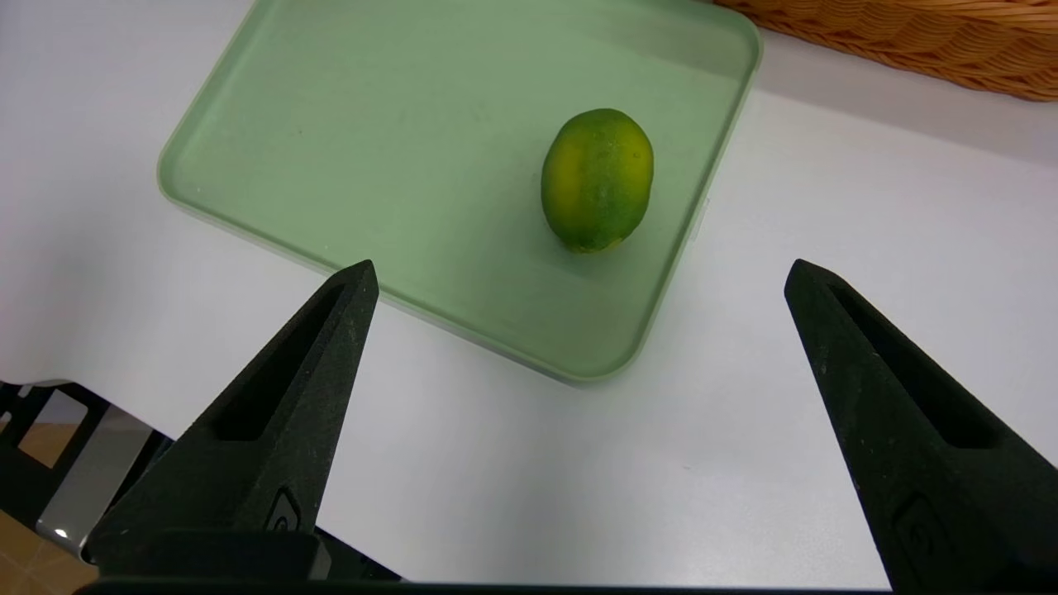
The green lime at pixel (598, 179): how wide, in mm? 61 mm
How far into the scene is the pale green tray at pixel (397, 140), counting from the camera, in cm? 38.3 cm
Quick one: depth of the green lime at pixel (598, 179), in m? 0.284 m
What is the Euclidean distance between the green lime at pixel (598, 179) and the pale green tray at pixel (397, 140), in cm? 17.2 cm
